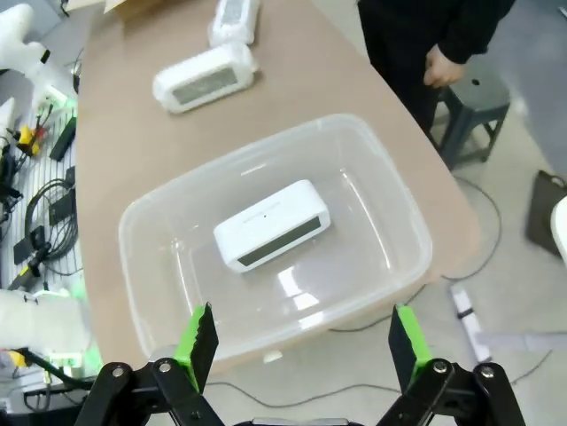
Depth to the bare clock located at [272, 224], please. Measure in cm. roughly 36.1 centimetres
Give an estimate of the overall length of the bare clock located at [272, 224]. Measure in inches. roughly 5.2 inches
